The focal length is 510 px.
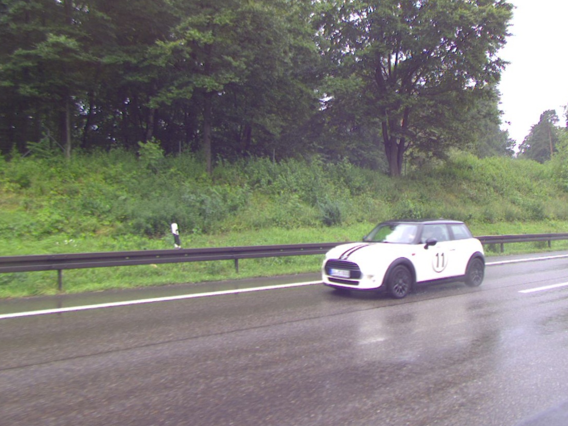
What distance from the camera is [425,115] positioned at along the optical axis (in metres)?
29.9

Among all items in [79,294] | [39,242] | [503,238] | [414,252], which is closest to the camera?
[414,252]

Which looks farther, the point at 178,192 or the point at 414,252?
the point at 178,192

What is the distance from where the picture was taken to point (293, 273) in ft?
43.2

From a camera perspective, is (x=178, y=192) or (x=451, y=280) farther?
(x=178, y=192)

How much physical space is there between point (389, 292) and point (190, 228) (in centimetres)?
747

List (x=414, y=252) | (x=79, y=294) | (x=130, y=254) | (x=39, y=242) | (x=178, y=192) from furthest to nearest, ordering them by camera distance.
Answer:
(x=178, y=192)
(x=39, y=242)
(x=130, y=254)
(x=79, y=294)
(x=414, y=252)

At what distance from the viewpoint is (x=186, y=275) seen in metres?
12.0

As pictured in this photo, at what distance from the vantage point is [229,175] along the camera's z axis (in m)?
20.3

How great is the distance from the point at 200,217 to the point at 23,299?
6215 millimetres

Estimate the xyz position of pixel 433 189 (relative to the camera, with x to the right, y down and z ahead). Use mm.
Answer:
(7303, -1094, 24580)

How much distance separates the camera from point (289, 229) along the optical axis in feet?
55.5

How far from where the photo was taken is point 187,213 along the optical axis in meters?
15.4

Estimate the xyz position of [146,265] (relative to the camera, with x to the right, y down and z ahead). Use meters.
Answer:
(-3.23, 1.20, 12.44)

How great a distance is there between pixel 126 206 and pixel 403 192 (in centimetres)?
1323

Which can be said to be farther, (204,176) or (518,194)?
(518,194)

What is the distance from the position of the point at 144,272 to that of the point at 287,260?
3.98 meters

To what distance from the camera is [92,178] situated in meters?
16.7

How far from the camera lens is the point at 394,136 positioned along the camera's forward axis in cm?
2886

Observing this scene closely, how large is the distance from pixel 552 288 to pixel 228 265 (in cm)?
747

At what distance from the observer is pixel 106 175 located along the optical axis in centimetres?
1722

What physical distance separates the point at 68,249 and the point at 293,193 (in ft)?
33.3

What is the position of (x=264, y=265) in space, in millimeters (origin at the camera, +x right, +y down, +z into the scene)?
(-480, 1316, 13417)
